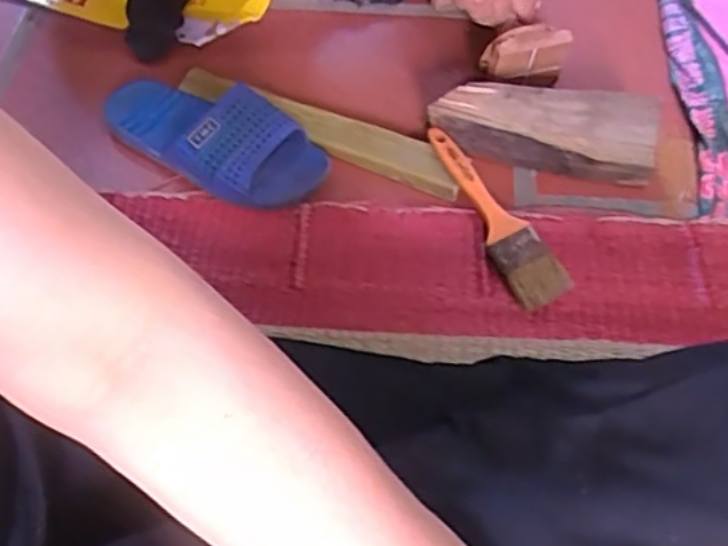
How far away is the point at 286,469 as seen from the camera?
0.945ft

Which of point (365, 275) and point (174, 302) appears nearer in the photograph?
point (174, 302)

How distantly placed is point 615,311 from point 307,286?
24.4 centimetres

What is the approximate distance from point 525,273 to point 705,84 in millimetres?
280

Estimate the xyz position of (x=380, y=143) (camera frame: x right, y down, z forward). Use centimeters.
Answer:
(1.4, -11.5, 66.2)

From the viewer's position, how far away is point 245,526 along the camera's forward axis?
0.957 ft

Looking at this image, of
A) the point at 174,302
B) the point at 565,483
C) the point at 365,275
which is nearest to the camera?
the point at 174,302

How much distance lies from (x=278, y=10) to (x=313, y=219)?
0.283 meters

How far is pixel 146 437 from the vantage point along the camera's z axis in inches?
11.36

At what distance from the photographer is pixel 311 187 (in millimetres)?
647

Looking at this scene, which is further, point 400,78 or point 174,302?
point 400,78

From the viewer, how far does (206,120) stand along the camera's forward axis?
632 millimetres

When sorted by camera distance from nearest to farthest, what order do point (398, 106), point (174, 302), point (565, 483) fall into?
point (174, 302) < point (565, 483) < point (398, 106)

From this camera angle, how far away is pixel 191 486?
291 millimetres

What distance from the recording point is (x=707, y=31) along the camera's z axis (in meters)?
0.734

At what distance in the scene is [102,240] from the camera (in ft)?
0.887

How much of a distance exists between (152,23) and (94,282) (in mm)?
536

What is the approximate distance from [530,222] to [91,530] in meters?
0.414

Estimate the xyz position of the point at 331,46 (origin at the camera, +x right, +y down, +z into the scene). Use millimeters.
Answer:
(-33, -235, 765)

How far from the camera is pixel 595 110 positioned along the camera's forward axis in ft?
2.054

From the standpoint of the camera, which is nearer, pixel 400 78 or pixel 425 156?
pixel 425 156

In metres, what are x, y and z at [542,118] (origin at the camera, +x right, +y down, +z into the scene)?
(0.153, -0.133, 0.634)

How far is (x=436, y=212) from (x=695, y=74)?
0.294m
